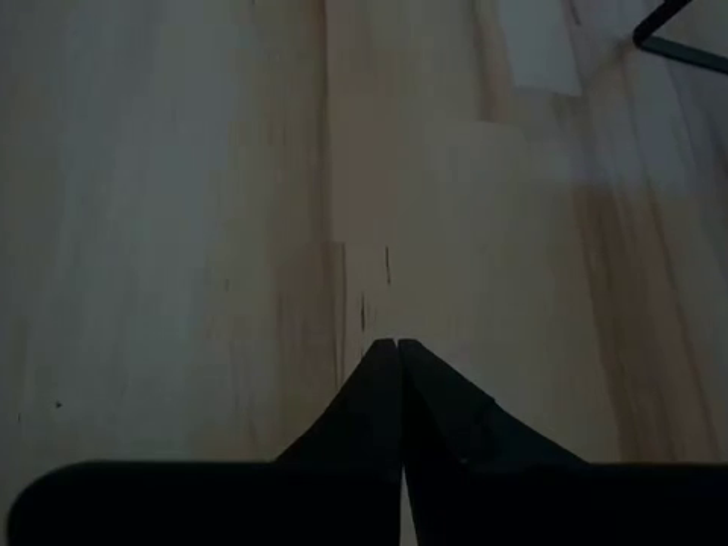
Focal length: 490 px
point [596, 137] distance to camera: 24.1 centimeters.
point [475, 128] distance to camera: 21.5 centimeters.
point [552, 65] distance to camera: 24.8 centimeters.
point [299, 267] distance to camera: 16.4 centimeters.
